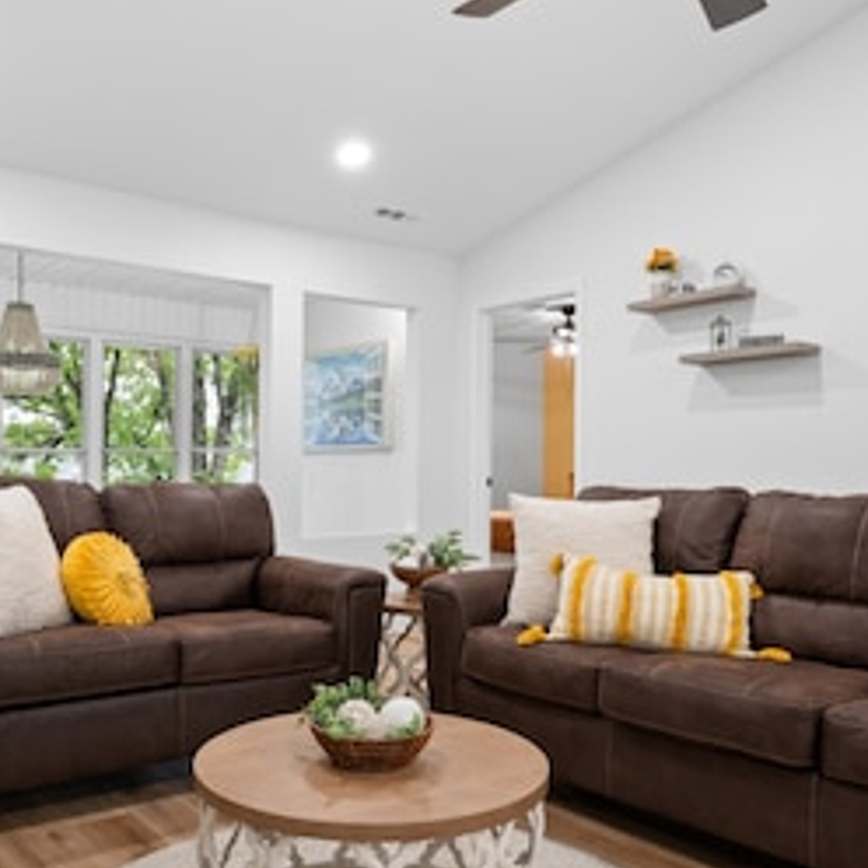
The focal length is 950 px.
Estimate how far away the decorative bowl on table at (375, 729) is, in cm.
194.9
